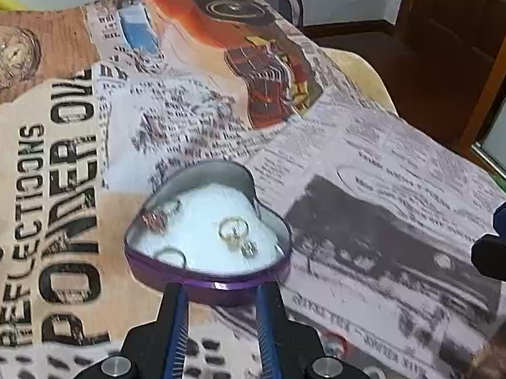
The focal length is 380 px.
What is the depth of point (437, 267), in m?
0.234
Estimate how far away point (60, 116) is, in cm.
31.9
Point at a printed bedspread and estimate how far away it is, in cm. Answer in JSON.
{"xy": [17, 140], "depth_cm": 29.4}
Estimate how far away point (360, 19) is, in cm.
190.1
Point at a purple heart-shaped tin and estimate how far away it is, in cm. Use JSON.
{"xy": [214, 290], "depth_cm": 21.6}
